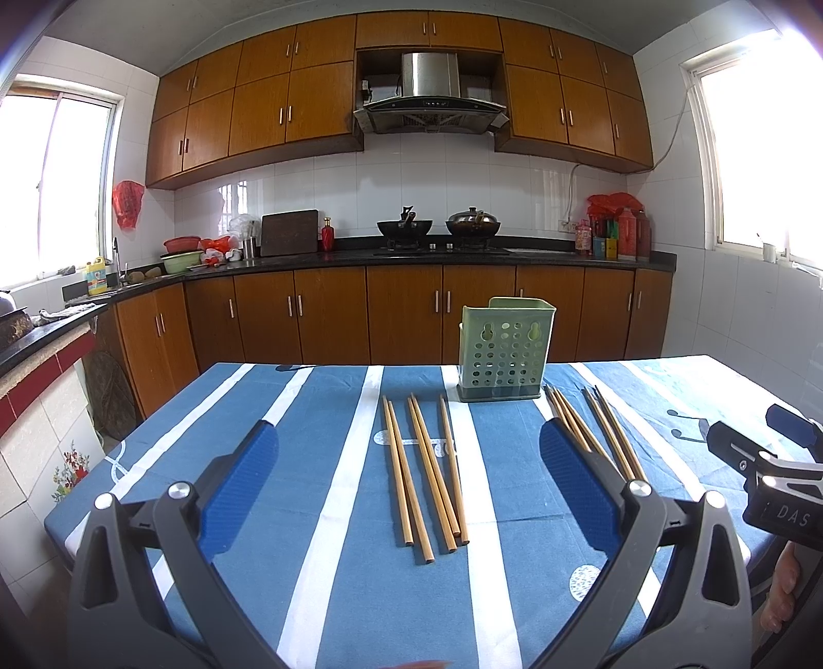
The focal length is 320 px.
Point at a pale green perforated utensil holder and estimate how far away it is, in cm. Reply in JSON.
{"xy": [505, 348], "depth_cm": 42.5}
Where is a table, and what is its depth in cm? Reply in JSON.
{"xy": [308, 514], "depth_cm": 24.6}
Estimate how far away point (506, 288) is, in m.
1.538
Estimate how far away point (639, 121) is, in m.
1.360
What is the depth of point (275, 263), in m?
1.564
